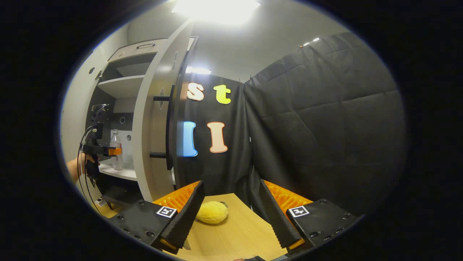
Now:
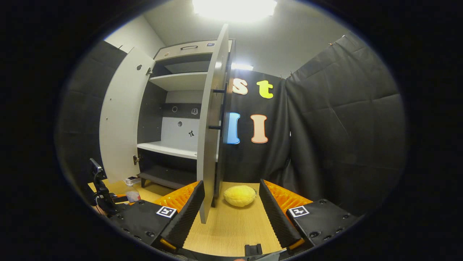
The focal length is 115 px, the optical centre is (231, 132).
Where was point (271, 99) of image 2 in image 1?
[228, 105]
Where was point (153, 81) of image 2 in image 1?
[101, 86]
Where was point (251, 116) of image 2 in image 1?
[208, 125]
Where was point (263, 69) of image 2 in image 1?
[221, 73]
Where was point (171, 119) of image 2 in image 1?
[120, 132]
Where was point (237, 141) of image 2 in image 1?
[195, 153]
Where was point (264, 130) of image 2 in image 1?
[223, 138]
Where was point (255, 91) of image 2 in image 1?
[212, 96]
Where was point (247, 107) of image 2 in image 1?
[203, 115]
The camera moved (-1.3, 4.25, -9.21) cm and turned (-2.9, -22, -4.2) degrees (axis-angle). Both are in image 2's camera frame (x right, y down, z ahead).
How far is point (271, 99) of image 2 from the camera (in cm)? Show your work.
In image 1: (228, 105)
Lens distortion: too large to triangulate
Depth: about 112.2 cm
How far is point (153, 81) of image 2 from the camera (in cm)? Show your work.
In image 1: (101, 86)
Lens distortion: too large to triangulate
Depth: about 54.9 cm
